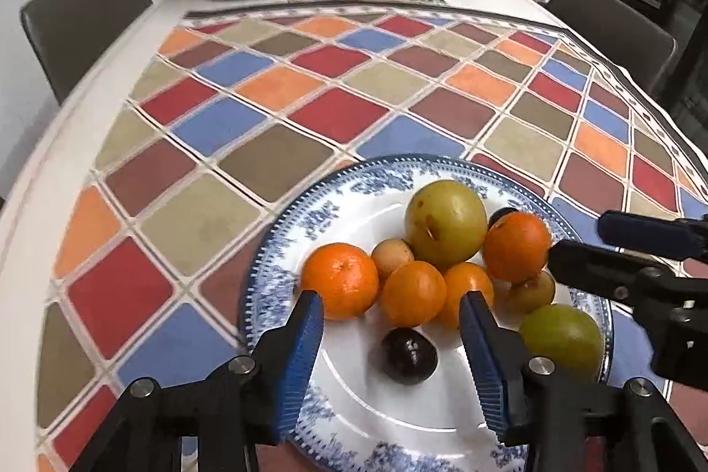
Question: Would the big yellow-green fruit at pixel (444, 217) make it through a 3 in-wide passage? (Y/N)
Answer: Y

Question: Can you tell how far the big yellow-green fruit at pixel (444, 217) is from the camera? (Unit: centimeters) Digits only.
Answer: 18.1

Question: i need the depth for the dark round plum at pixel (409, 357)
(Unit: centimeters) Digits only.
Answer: 15.2

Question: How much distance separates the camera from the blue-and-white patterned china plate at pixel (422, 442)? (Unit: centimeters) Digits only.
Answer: 14.1

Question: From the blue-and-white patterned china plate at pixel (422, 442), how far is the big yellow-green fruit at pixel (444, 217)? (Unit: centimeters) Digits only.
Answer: 11.5

